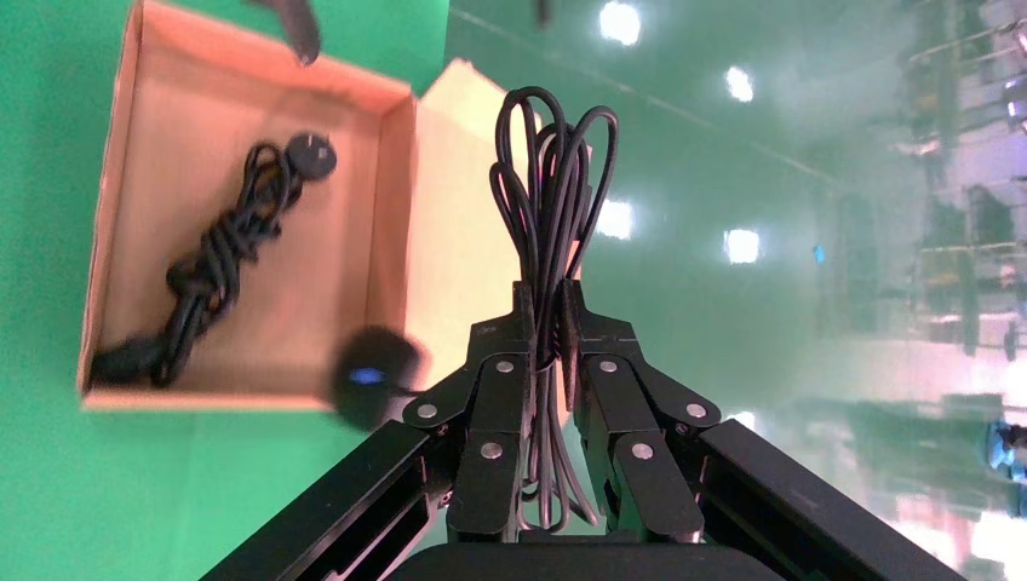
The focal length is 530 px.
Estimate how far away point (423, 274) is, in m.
0.433
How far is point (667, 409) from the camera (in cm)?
10.0
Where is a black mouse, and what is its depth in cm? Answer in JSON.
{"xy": [379, 357], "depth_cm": 42.8}
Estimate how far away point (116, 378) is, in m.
0.320
